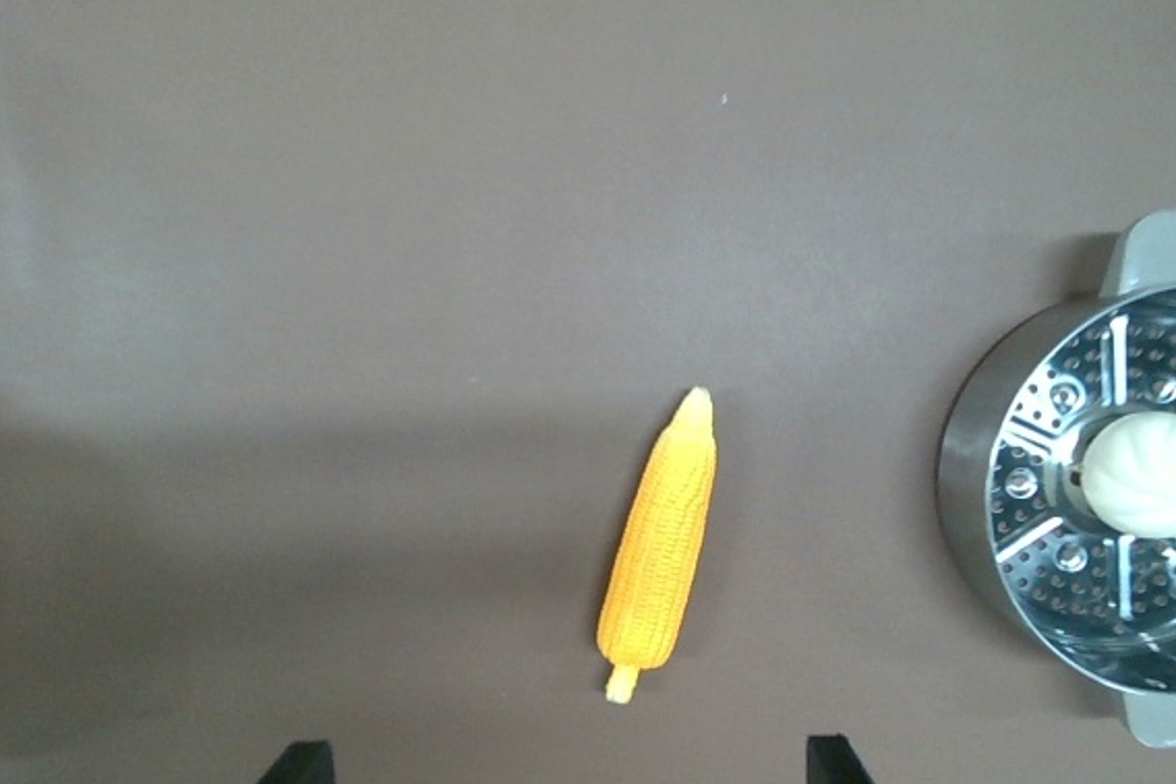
Input: Looking at the corn @ (647,598), how wide is it?
Output: Approx. 4.7 cm
Input: What is the maximum extent of the corn @ (647,598)?
Output: Approx. 21.4 cm
Input: Give the depth of the corn @ (647,598) relative to the camera.
Output: Approx. 50.2 cm
